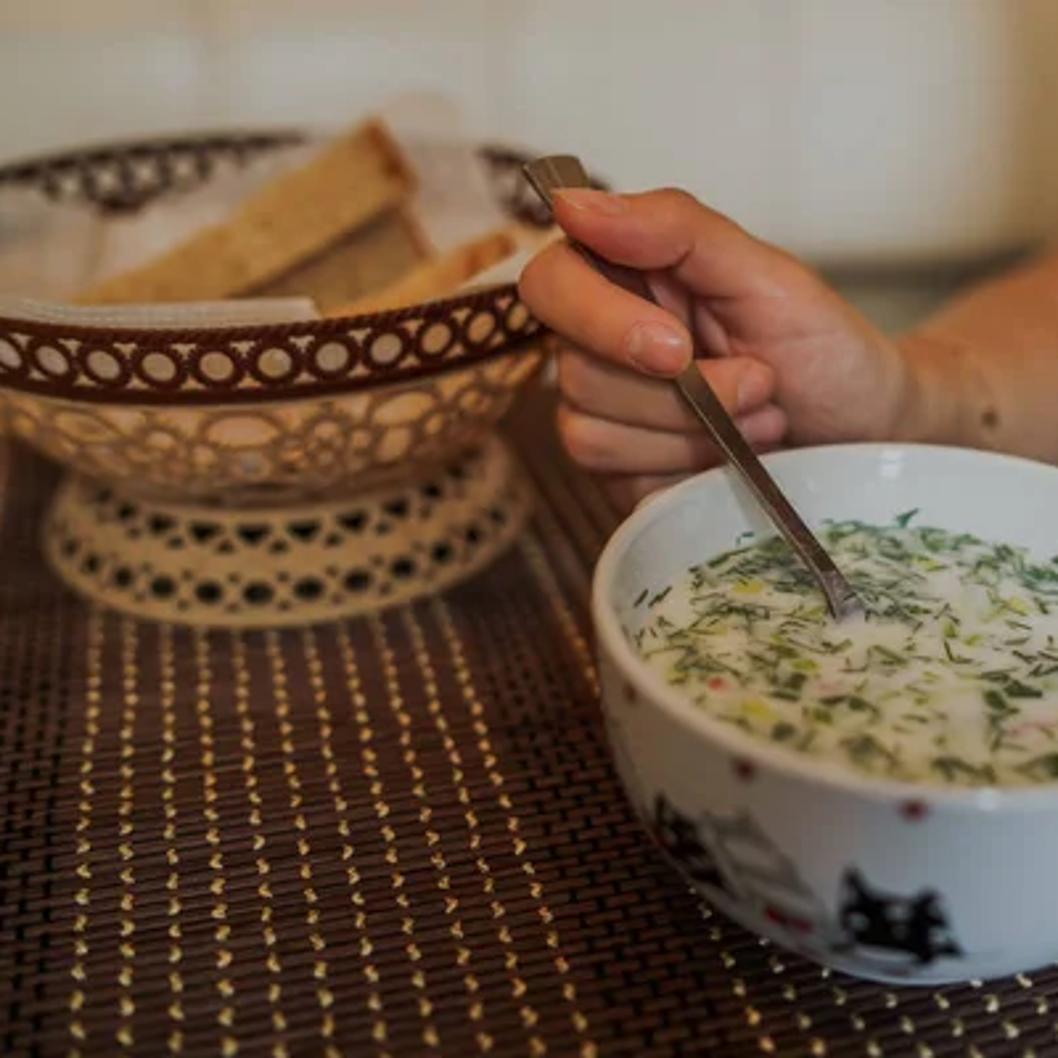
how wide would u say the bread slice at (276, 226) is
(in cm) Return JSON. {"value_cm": 2.4}
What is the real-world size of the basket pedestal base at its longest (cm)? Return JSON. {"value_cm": 12.7}
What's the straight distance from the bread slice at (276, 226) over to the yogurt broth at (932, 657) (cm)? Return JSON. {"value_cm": 25.2}
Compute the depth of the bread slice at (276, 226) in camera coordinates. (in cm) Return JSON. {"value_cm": 68.0}
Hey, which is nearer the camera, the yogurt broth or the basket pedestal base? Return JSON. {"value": "yogurt broth"}
